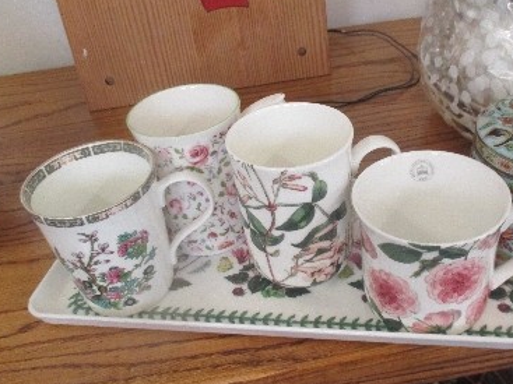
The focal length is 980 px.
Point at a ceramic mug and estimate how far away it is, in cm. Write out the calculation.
Position in the image: (436, 238)
Endpoints: (431, 330), (442, 151)
Apparent size = sqrt((442 - 431)**2 + (330 - 151)**2) = 179 px
Actual size ~ 10.7 cm
Distance from the camera = focal length * actual size / apparent size = 980 * 10.7 / 179 = 58.6 cm
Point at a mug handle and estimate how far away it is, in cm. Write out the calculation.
Position in the image: (192, 224)
Endpoints: (175, 263), (181, 172)
Apparent size = sqrt((181 - 175)**2 + (263 - 172)**2) = 91 px
Actual size ~ 5.7 cm
Distance from the camera = focal length * actual size / apparent size = 980 * 5.7 / 91 = 61.4 cm
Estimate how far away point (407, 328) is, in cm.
58.8
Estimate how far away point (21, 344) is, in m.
0.62
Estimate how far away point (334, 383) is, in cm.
59.7
